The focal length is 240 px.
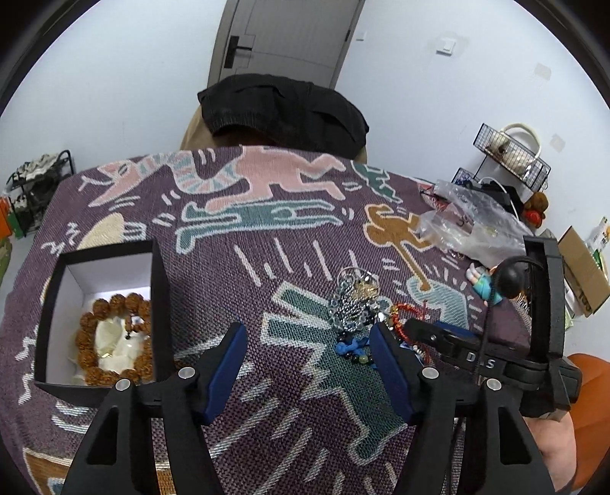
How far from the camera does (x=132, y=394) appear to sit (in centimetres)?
5.6

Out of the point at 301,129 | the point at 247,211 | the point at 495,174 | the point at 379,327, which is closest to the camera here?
the point at 379,327

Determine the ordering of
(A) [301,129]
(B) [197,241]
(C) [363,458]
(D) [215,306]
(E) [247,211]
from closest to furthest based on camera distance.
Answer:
1. (C) [363,458]
2. (D) [215,306]
3. (B) [197,241]
4. (E) [247,211]
5. (A) [301,129]

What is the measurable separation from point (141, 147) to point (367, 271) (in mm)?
1671

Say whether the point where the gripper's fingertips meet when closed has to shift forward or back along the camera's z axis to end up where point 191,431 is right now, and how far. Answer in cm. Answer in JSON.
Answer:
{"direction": "back", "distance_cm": 8.2}

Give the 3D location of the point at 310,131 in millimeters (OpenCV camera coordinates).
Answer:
(8, -344, 538)

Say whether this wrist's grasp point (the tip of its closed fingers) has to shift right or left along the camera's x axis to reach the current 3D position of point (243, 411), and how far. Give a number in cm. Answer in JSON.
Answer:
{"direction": "left", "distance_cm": 4.7}

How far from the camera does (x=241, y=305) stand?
206 mm

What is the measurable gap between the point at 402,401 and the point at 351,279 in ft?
0.623

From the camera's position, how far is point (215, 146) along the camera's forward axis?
482 mm

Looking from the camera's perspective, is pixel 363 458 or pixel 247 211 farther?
pixel 247 211

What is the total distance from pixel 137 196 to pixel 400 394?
379 millimetres

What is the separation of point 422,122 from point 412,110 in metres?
0.100

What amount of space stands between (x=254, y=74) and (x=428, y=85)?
0.820 metres

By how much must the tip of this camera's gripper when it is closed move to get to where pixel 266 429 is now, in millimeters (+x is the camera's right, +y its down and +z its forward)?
(-29, 85, 8)

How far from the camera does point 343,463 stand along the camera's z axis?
12.9 centimetres

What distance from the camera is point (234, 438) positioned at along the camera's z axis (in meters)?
0.127

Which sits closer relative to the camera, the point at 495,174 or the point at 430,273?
the point at 430,273

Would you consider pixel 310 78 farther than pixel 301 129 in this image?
Yes

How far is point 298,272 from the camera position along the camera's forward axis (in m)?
0.251

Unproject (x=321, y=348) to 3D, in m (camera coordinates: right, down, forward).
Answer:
(0.013, 0.074, 0.196)

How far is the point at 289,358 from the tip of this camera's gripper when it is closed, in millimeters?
70

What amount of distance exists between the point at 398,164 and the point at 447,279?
37.06 inches

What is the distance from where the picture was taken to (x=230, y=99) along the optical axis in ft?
1.461

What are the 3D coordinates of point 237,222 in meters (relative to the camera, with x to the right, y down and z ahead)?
(-0.087, -0.053, 0.281)

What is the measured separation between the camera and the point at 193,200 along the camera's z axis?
29.1 centimetres

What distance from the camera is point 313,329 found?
0.208m
